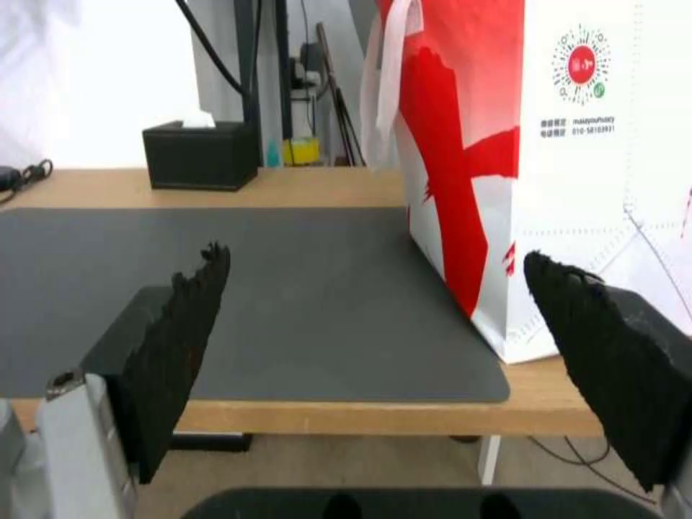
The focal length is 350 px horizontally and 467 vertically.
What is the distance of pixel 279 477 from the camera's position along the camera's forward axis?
1208 mm

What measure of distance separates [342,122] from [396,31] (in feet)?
8.21

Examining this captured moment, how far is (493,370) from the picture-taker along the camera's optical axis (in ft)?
1.07

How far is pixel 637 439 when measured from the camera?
0.08m

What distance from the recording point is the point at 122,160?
914 mm

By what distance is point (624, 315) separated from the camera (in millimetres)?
85

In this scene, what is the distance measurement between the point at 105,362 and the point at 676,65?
1.280ft

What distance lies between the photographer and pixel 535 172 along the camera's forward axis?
28.4cm

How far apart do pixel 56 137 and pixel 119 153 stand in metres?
0.17

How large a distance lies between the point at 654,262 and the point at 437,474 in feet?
3.50

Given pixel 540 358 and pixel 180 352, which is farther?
pixel 540 358

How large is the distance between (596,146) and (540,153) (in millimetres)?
45

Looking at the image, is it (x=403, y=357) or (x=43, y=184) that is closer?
(x=403, y=357)

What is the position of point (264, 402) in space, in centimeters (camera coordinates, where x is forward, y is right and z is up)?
(30.3, -7.3, -9.3)

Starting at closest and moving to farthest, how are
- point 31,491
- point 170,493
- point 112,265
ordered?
point 31,491 → point 112,265 → point 170,493

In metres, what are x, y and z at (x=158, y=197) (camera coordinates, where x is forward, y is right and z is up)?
(0.715, -0.393, 0.096)

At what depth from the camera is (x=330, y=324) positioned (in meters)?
0.38

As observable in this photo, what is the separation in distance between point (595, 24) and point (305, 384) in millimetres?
319

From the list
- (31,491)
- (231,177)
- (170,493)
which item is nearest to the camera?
(31,491)

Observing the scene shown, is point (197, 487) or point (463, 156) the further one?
point (197, 487)

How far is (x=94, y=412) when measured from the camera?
62 millimetres

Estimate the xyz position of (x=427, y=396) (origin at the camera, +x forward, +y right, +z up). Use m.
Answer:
(0.306, 0.069, -0.089)

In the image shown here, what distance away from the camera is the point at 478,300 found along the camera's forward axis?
0.34m
